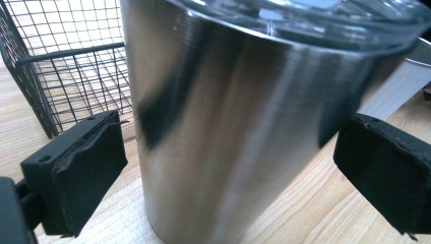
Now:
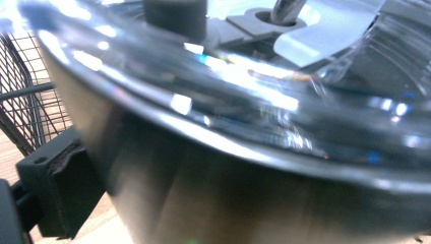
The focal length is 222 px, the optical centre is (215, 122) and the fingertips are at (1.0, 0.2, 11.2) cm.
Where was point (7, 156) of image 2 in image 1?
[13, 124]
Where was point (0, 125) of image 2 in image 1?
[20, 86]
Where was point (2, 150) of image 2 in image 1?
[8, 119]
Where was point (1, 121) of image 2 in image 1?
[21, 83]
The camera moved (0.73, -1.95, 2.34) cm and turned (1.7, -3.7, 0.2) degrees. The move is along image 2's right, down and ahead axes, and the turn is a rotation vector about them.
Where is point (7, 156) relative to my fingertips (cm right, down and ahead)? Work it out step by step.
Match in image 1: (13, 124)
Lens distortion: small
Corrected for the turn = (13, 124) rotated by (-1.7, 3.7, -0.2) degrees = (38, 131)
Disparity in x = 38 - 7 = 31 px
Pixels from centre = 38 - 215 = -177 px
Depth = (focal length · move right - pixels from centre · move ahead) / disparity = (222 · 0.73 - (-177) · 2.34) / 31 = (162.06 - (-414.18)) / 31 = 576.24 / 31 = 18.6 cm
Right of the camera ≈ -17.6 cm
Down from the camera ≈ 2.9 cm
Offset = (right, down, depth) - fingertips = (-17.6, 2.9, 18.6) - (1.0, 0.2, 11.2) = (-18.6, 2.7, 7.4) cm
Would closing now pinch that exact spot? no
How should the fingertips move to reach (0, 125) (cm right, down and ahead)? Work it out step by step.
Match in image 1: (20, 86)
Lens distortion: small
Corrected for the turn = (20, 86) rotated by (-1.7, 3.7, -0.2) degrees = (45, 95)
Disparity in x = 45 - 0 = 45 px
Pixels from centre = 45 - 215 = -170 px
Depth = (focal length · move right - pixels from centre · move ahead) / disparity = (222 · 0.73 - (-170) · 2.34) / 45 = (162.06 - (-397.8)) / 45 = 559.86 / 45 = 12.4 cm
Right of the camera ≈ -12.2 cm
Down from the camera ≈ 0.2 cm
Offset = (right, down, depth) - fingertips = (-12.2, 0.2, 12.4) - (1.0, 0.2, 11.2) = (-13.2, 0.0, 1.2) cm
Would closing now pinch that exact spot? no
